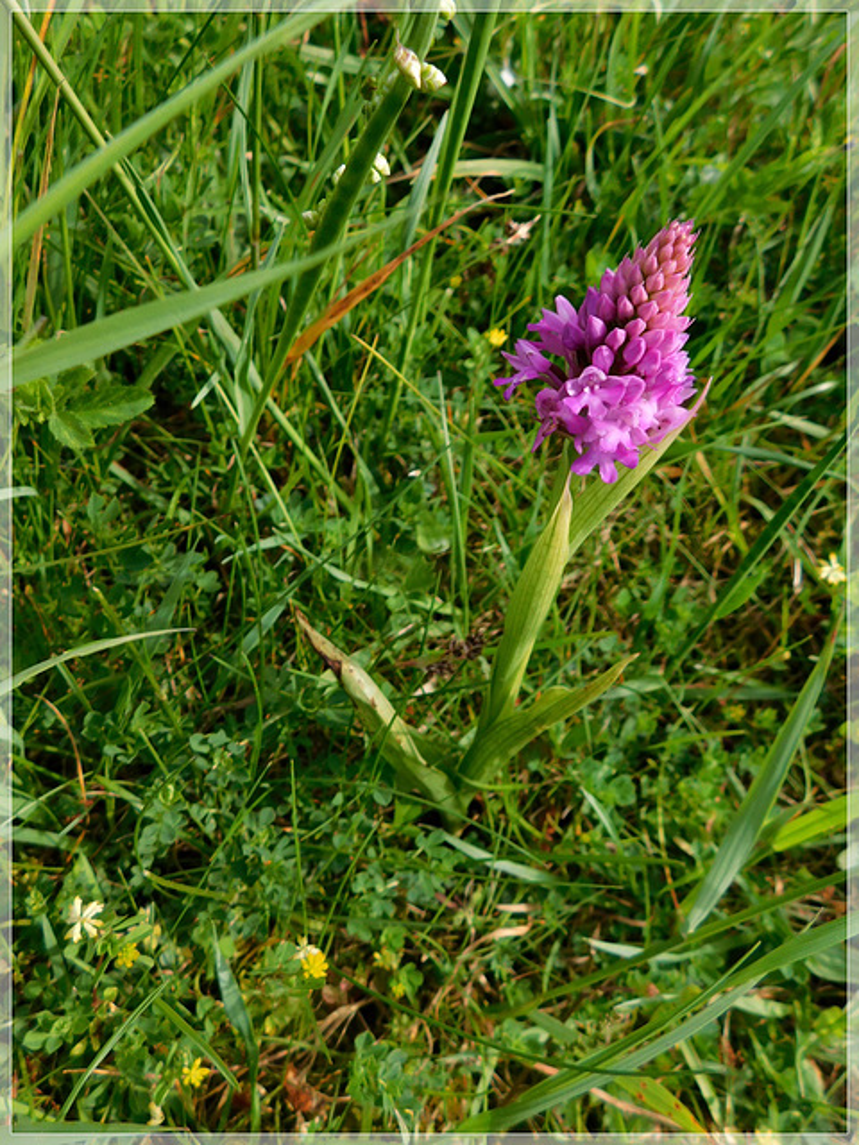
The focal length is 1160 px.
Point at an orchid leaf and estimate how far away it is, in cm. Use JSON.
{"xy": [528, 610], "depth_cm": 23.4}
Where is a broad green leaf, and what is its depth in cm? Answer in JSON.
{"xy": [759, 793], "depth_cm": 26.9}
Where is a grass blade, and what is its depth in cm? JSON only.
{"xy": [664, 1040], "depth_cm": 21.6}
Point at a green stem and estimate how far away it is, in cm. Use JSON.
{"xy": [342, 213], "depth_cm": 23.2}
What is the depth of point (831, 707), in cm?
33.1
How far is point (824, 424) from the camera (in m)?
0.356
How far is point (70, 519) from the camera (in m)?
0.278
